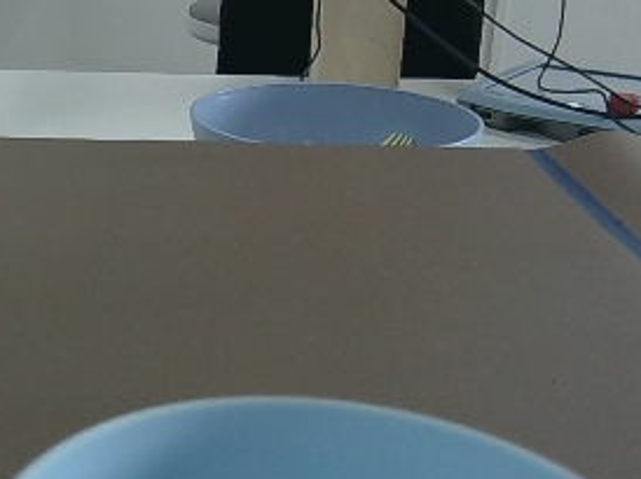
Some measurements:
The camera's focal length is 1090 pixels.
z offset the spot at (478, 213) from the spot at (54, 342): 6.5 inches
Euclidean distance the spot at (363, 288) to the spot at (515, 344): 2.7 inches
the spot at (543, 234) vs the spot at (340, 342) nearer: the spot at (340, 342)
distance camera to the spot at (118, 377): 14.2 inches
